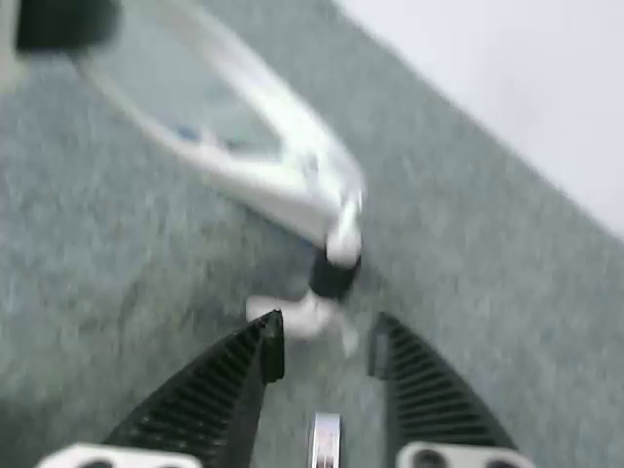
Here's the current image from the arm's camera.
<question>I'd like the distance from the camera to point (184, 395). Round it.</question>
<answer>9 cm</answer>
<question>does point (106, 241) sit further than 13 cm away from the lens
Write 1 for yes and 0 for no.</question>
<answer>1</answer>
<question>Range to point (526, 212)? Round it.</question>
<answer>40 cm</answer>
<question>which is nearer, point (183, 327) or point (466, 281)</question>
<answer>Point (183, 327)</answer>
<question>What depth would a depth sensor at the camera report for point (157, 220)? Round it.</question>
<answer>32 cm</answer>
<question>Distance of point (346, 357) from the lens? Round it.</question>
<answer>30 cm</answer>
